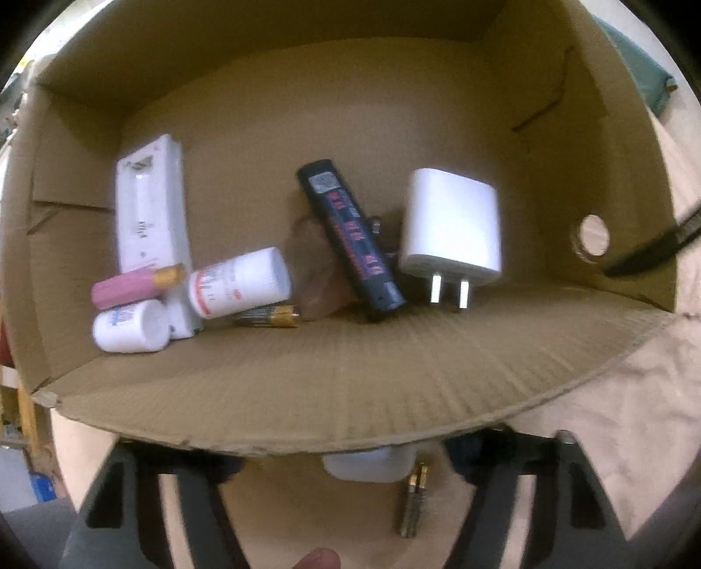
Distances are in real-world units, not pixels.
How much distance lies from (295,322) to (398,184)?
0.285ft

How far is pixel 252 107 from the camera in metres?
0.124

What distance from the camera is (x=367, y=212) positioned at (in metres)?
0.130

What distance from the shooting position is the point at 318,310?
5.08 inches

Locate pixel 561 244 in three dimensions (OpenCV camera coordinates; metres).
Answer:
(0.120, -0.031, 0.114)

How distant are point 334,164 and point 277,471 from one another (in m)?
0.176

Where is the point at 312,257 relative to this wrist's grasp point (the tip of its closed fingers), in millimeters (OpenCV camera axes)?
(-18, -56, 2)

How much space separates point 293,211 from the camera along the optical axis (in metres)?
0.132

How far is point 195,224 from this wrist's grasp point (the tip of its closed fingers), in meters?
0.119

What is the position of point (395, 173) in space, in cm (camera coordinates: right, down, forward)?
(2.4, -6.5, 12.7)

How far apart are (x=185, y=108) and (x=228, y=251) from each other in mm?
117

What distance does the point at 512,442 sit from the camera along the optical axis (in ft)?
0.188

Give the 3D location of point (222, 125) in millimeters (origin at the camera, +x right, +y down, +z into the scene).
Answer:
(-78, -107, 126)

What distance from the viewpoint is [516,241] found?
0.416ft

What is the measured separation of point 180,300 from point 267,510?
0.137m

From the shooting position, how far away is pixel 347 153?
0.416 feet

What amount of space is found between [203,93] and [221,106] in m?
0.027

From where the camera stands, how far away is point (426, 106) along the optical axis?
12.0 centimetres

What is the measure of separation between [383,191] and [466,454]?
121 millimetres

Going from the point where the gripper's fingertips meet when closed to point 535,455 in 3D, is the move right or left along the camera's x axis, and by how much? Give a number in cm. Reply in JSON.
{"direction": "right", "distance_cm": 5.3}

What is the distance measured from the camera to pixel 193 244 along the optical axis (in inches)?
5.30
